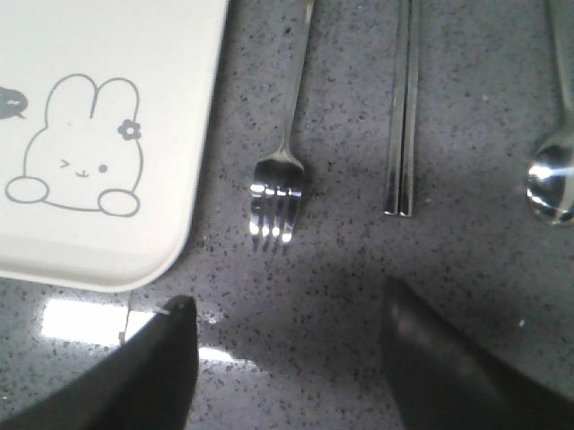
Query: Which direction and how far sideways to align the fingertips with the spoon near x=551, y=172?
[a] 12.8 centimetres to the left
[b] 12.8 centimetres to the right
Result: [b] 12.8 centimetres to the right
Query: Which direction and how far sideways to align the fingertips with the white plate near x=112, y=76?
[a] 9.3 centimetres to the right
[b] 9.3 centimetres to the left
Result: [b] 9.3 centimetres to the left
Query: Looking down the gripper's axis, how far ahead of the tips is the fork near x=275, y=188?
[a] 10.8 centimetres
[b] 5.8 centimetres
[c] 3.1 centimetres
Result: [a] 10.8 centimetres
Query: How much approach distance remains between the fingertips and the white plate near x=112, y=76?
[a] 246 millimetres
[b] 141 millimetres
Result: [b] 141 millimetres
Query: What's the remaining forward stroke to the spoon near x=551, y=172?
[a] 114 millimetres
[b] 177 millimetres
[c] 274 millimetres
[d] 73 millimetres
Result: [a] 114 millimetres
